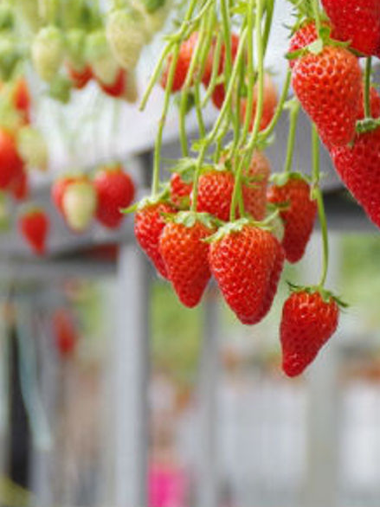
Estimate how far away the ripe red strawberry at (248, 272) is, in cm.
115.3
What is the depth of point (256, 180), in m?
1.20
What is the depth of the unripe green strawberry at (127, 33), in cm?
142.1
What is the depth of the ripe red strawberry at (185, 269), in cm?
117.5
